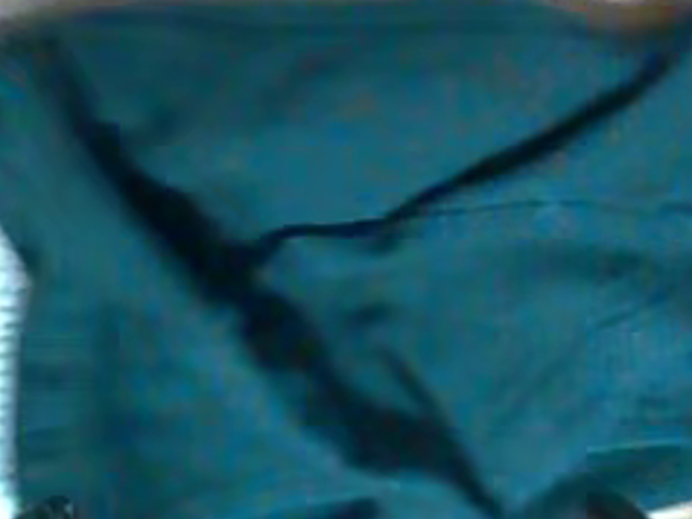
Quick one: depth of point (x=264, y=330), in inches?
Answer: 8.4
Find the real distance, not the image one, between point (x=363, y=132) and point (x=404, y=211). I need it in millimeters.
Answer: 21
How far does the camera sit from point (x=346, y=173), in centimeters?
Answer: 20.6
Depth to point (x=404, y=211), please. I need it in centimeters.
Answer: 21.3
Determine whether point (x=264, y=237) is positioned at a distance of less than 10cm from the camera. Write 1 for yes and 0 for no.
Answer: 0
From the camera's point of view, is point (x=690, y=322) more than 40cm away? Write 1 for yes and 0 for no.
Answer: 0
